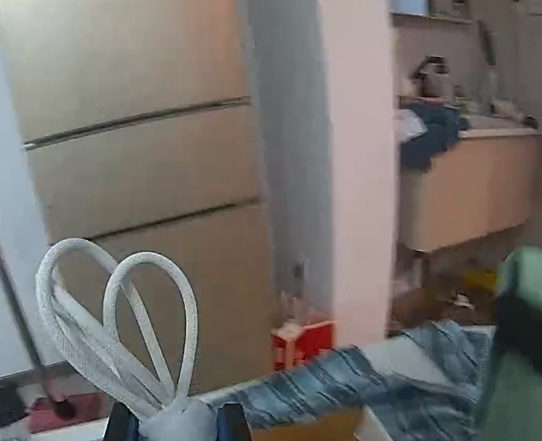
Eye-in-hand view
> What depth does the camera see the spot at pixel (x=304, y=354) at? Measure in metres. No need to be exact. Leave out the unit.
1.4
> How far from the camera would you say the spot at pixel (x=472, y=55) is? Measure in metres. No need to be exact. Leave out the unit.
1.9
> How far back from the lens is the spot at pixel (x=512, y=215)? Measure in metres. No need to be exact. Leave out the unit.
1.7
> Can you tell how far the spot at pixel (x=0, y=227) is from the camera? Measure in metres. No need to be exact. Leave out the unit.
1.3
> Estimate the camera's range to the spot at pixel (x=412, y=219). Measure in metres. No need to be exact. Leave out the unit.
1.5
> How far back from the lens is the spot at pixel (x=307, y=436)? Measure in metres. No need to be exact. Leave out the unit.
0.4
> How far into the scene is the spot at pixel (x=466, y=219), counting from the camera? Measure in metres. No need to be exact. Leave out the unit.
1.6
